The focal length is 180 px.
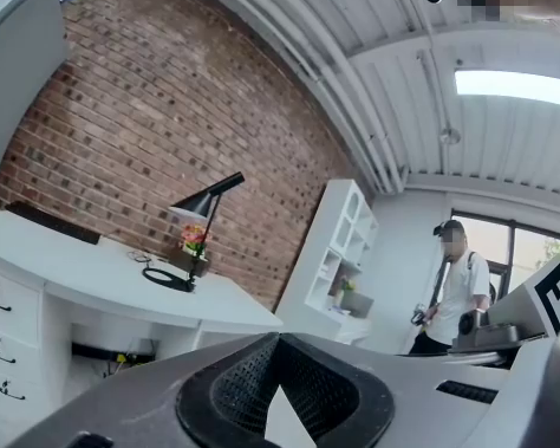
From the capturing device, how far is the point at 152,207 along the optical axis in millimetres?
833

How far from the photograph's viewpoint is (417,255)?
192.5cm

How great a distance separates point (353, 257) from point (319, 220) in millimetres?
641

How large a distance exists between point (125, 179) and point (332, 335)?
5.038ft

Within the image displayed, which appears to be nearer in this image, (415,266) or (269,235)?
(269,235)

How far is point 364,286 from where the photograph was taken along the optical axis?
215.1 cm

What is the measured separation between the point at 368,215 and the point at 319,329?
4.417 ft

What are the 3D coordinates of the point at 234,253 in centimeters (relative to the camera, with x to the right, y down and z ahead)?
(-31.6, 20.2, 120.1)

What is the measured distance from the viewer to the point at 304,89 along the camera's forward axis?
1.44 metres

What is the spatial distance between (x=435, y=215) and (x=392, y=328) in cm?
155.9

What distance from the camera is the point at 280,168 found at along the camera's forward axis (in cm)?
137.7

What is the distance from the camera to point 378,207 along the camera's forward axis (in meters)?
2.53

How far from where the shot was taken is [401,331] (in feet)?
5.40

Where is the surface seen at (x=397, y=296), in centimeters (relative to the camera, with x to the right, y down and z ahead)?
(145.6, 84.9, 186.0)

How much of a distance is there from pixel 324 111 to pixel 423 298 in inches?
92.03

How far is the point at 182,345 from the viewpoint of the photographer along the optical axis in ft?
1.79

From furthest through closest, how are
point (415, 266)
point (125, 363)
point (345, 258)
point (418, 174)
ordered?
point (418, 174)
point (415, 266)
point (345, 258)
point (125, 363)

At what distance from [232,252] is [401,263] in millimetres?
2076

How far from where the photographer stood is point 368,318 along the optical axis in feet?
6.31

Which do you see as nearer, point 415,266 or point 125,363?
point 125,363

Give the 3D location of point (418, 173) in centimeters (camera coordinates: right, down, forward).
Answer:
(200.8, -78.9, 223.4)

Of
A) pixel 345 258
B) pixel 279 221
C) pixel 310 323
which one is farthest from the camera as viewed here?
pixel 345 258

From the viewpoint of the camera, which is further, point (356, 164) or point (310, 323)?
point (356, 164)
